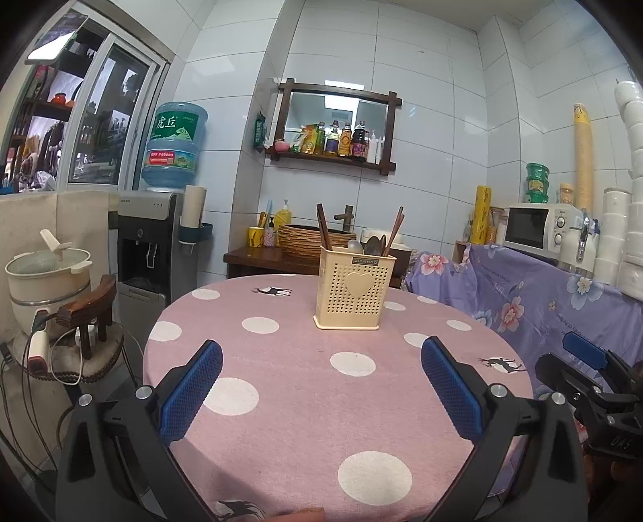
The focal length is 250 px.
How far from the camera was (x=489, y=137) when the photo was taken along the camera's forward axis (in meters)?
1.26

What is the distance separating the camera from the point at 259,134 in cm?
108.4

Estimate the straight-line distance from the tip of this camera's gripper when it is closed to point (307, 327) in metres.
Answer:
0.35

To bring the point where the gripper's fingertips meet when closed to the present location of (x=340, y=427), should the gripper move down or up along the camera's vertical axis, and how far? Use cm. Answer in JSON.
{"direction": "down", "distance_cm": 13.9}

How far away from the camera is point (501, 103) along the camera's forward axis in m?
1.04

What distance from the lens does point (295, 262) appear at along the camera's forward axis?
3.474ft

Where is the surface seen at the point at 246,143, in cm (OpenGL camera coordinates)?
(-36.5, 60.7, -104.4)

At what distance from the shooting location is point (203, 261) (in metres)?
1.11

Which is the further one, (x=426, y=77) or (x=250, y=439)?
(x=426, y=77)

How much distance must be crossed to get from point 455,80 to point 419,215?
3.656ft

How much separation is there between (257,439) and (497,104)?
2.04 m

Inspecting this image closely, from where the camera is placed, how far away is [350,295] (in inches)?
18.41

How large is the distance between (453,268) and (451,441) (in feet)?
3.13

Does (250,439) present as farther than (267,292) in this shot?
No

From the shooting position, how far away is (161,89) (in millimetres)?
809

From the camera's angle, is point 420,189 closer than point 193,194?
No

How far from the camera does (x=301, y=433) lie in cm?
21.6

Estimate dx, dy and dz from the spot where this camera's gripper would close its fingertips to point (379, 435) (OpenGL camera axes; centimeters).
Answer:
(6.2, -14.7, -9.1)

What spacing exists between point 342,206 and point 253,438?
4.478 feet

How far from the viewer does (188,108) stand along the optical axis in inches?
29.93

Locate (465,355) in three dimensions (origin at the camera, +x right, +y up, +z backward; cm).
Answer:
(28.4, -17.1, -41.1)

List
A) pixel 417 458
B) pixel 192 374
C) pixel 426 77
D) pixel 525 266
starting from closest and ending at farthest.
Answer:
1. pixel 192 374
2. pixel 417 458
3. pixel 525 266
4. pixel 426 77

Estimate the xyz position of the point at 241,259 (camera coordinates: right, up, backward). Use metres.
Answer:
(-0.355, 0.043, -1.040)

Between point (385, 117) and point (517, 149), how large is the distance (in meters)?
0.86

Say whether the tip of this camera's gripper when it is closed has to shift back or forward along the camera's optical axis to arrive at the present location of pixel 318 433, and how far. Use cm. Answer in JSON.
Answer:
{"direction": "forward", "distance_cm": 8.9}

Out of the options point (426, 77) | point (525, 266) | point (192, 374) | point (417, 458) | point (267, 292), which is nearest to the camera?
point (192, 374)

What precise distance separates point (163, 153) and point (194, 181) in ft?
0.84
